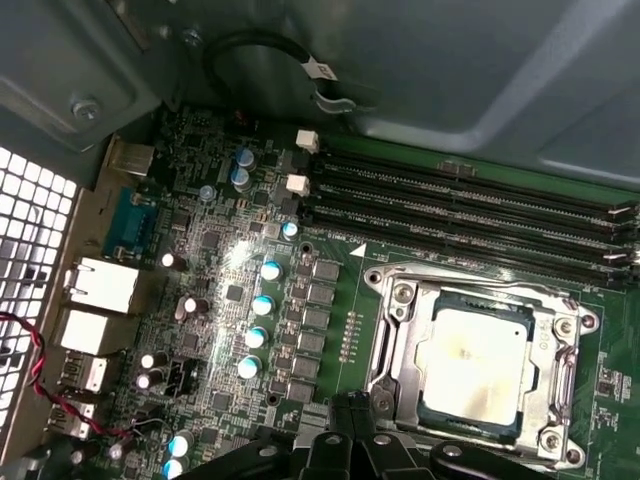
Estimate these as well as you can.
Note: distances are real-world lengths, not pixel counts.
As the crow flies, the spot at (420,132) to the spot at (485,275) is 7.0 cm.
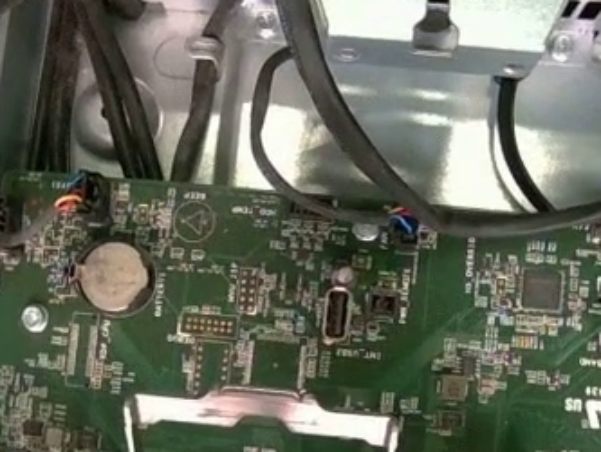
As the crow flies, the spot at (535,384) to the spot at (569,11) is 11.1 cm.
